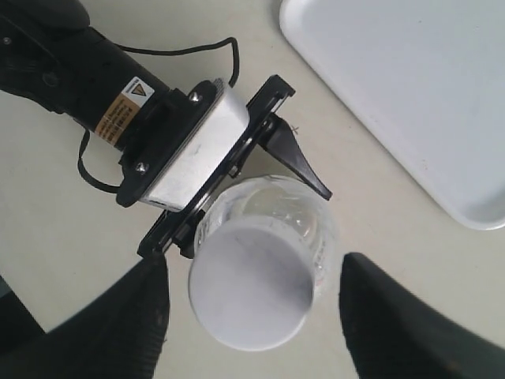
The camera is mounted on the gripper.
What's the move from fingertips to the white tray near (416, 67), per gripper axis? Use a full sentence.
The TCP reaches the white tray after a tool-frame translation of 5.5 inches to the right, 1.7 inches up and 9.4 inches forward.
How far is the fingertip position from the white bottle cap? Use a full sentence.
The distance separating the white bottle cap from the fingertips is 0.2 inches.
